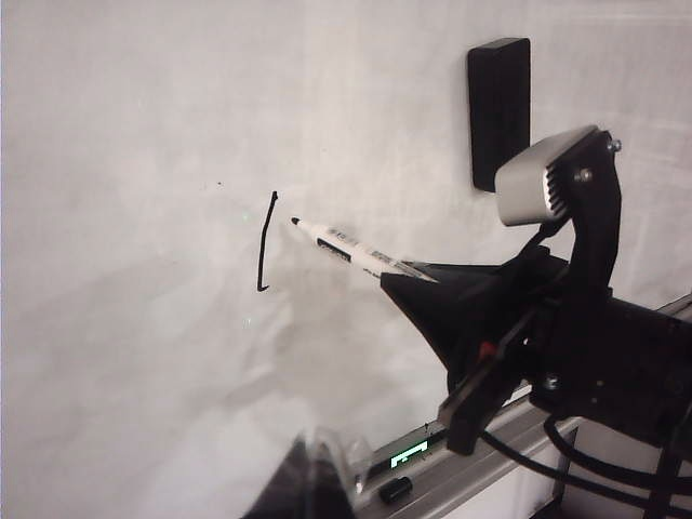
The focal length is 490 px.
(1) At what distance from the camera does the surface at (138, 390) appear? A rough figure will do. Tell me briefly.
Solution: Roughly 0.32 m from the viewpoint.
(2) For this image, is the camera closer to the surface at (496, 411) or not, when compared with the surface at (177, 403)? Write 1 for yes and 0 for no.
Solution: 1
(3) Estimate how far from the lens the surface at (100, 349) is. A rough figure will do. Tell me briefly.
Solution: 0.30 m from the camera.
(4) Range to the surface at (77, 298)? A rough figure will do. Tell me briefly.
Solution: I'd say 0.28 m.
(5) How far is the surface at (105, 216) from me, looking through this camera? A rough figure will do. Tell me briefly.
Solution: I'd estimate 0.28 m.
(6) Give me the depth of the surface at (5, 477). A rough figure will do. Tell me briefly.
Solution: I'd say 0.29 m.
